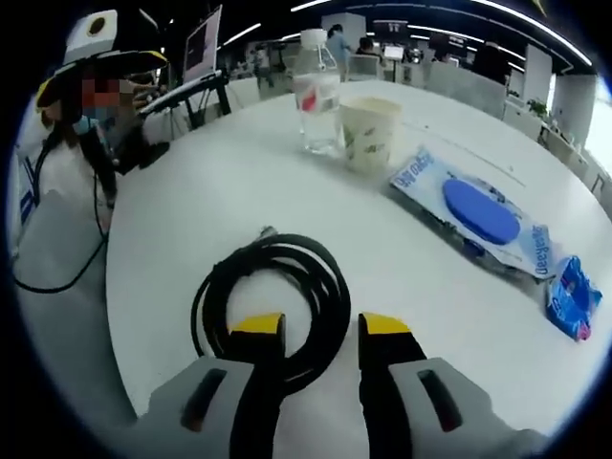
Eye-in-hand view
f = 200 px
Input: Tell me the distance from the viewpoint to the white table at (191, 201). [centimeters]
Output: 22.8 cm or so.
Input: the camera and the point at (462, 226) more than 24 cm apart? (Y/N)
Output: N
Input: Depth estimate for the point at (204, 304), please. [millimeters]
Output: 117 mm.
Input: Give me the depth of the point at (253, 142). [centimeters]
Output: About 32.9 cm from the camera.
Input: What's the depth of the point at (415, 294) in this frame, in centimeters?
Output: Its depth is about 13.0 cm.
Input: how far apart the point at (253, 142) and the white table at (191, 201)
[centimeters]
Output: Close to 16.1 cm.
